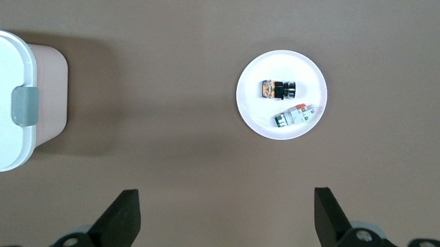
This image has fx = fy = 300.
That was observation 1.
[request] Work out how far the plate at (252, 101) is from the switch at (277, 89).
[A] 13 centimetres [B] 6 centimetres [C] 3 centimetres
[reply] B
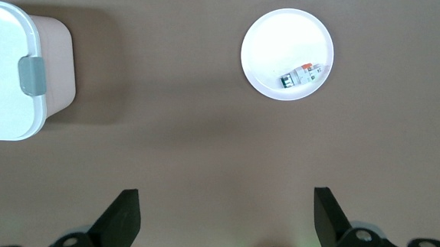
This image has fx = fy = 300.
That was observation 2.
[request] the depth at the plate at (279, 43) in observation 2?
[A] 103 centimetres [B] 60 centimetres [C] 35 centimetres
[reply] B
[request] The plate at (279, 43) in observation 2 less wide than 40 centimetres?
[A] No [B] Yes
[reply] B
